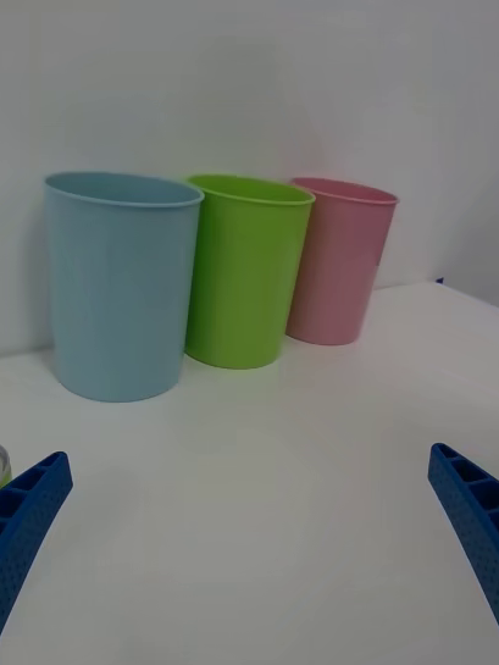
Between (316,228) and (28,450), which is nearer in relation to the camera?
(28,450)

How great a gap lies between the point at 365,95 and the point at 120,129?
414mm

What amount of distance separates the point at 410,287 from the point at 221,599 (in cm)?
86.9

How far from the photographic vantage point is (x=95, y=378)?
51.9 cm

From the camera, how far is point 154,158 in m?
0.596

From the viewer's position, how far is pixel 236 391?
0.585 m

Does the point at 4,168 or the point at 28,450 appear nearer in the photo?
the point at 28,450

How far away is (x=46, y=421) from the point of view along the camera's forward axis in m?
0.491

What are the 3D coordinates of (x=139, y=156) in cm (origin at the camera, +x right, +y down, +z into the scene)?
(-13.4, -21.5, 58.4)

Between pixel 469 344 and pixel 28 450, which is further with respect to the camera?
pixel 469 344

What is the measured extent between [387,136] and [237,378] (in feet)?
1.705

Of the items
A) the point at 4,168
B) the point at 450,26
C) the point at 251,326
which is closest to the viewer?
the point at 4,168

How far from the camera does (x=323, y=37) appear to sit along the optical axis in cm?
66.5

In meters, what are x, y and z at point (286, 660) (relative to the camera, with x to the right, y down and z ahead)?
(0.023, 0.203, 0.296)

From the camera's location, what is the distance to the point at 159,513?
0.398m

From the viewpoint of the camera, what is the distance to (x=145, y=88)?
55.4 cm

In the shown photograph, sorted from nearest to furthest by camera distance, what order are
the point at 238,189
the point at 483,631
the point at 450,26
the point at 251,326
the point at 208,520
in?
the point at 483,631 < the point at 208,520 < the point at 251,326 < the point at 238,189 < the point at 450,26

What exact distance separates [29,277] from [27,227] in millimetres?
60

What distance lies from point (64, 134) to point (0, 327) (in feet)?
0.773

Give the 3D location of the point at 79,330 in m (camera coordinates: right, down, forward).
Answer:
(-0.176, -0.003, 0.498)

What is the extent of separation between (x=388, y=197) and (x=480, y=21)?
409mm

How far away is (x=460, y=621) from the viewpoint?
329 mm

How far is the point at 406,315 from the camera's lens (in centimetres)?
90.2
